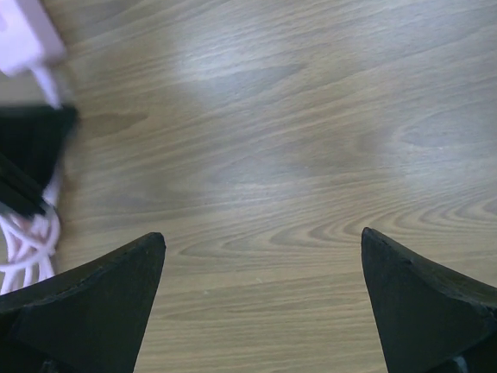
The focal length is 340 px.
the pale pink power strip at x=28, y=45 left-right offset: left by 17 cm
